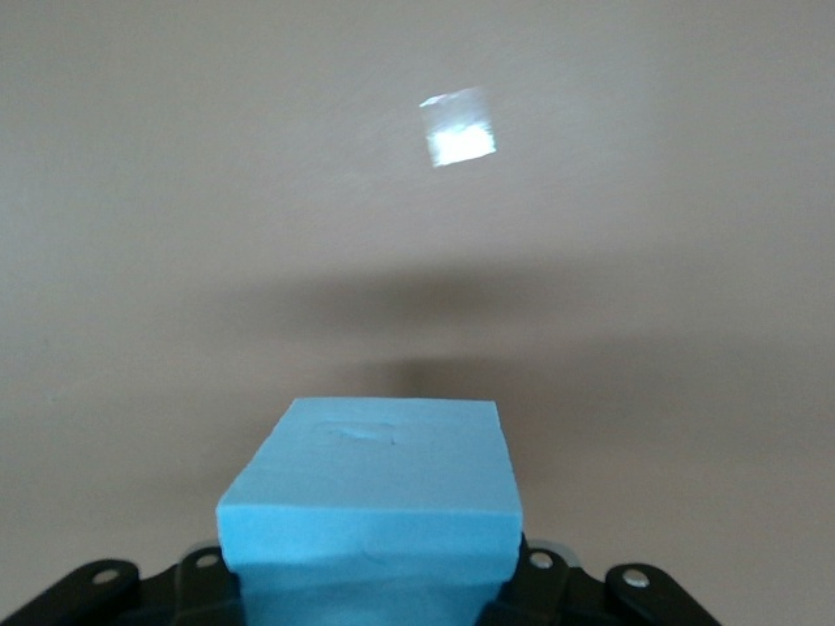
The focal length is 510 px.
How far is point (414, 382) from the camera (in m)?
0.252
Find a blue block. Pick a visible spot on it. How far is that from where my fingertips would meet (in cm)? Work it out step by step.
Where the fingertips would meet: pixel (389, 509), depth ≈ 16.4 cm
Blue block: pixel (372, 514), depth ≈ 10.4 cm
Ahead = object depth - fingertip depth = 10.4 - 16.4 = -6.0 cm
Right of the fingertips ≈ 0.0 cm
Down from the fingertips ≈ -2.2 cm
Straight-line distance = √(ahead² + right² + down²) = √((-6.0)² + 0.0² + (-2.2)²) = 6.4 cm
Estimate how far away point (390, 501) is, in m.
0.107
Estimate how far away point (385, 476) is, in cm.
11.6
